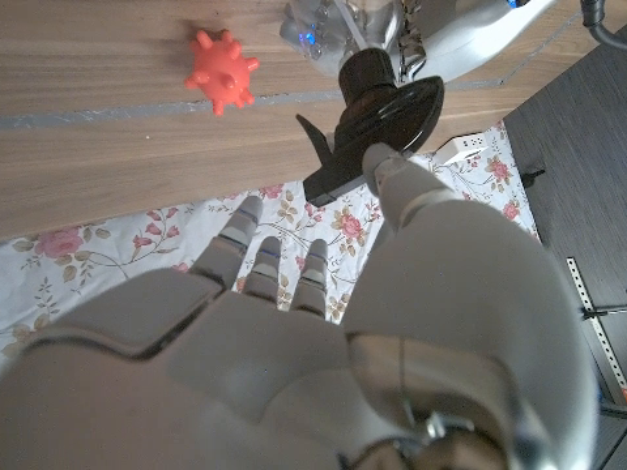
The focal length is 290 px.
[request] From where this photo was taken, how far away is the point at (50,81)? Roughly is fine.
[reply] It's about 28 centimetres away.
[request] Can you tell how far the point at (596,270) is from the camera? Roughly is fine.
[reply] Estimated at 160 centimetres.
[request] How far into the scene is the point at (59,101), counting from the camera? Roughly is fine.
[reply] Looks like 30 centimetres.
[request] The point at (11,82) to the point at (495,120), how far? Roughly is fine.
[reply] About 96 centimetres apart.
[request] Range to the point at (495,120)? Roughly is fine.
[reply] Somewhere near 80 centimetres.
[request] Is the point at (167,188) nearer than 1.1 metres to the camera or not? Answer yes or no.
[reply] yes
